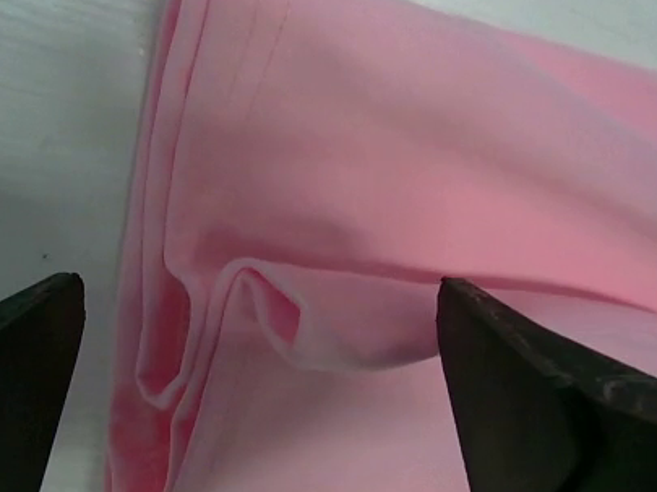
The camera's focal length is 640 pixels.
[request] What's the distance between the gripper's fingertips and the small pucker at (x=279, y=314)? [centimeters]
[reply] That's about 2.1 cm.
